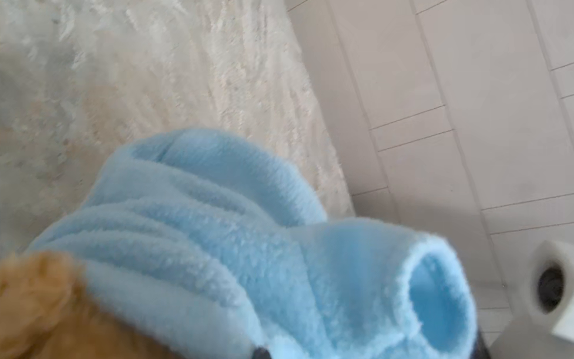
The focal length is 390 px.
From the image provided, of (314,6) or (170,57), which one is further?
(314,6)

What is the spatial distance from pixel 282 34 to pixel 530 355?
502 mm

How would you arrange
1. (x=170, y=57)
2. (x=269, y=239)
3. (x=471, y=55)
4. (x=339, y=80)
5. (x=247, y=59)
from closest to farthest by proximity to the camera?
1. (x=269, y=239)
2. (x=170, y=57)
3. (x=247, y=59)
4. (x=471, y=55)
5. (x=339, y=80)

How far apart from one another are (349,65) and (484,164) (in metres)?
0.254

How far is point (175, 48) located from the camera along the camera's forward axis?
39.7 cm

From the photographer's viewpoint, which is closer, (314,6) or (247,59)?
(247,59)

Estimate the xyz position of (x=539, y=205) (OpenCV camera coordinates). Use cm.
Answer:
(36.2, 3.2, 62.2)

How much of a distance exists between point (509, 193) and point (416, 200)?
0.131 m

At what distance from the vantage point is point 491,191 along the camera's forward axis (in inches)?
25.33

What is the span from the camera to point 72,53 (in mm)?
297

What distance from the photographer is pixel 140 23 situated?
362 millimetres

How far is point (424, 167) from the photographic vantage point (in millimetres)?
675

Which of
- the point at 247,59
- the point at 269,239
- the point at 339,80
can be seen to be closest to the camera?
the point at 269,239

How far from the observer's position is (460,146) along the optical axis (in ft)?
2.112

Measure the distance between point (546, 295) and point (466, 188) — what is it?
1.623 feet

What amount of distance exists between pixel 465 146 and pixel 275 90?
0.310 m

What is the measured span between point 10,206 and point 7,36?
0.378ft

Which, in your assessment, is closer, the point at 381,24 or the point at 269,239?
the point at 269,239

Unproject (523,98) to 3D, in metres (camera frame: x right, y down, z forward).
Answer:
(0.329, -0.110, 0.591)

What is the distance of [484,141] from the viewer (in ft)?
2.057

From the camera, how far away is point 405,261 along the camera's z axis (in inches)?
3.58

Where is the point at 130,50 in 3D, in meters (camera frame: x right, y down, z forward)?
(-0.148, -0.113, 0.348)

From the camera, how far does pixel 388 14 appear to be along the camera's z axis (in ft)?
2.073
